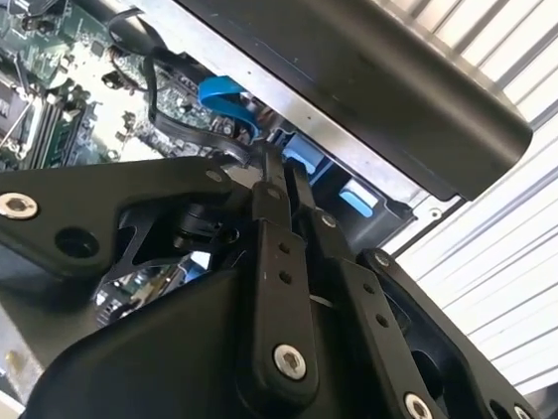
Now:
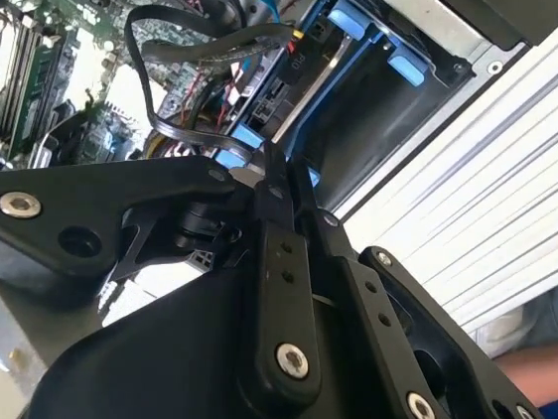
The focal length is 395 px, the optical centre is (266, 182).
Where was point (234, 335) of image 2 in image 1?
on the gripper
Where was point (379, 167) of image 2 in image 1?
hidden
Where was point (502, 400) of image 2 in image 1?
on the gripper
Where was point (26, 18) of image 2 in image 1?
[50, 96]
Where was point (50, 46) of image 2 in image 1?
[69, 120]
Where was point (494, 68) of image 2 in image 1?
[434, 214]
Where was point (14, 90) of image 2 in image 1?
[38, 153]
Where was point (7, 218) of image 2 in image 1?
on the gripper
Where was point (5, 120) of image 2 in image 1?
hidden
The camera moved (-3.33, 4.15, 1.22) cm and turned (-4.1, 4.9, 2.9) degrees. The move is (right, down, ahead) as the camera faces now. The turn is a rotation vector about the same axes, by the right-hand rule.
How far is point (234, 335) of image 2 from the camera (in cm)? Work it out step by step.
Same point in image 1: it moves with the camera, so can't triangulate
Depth by eye ≈ 7.4 cm
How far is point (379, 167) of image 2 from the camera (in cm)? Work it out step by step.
Same point in image 1: hidden, so can't triangulate
Depth by eye ≈ 18.3 cm
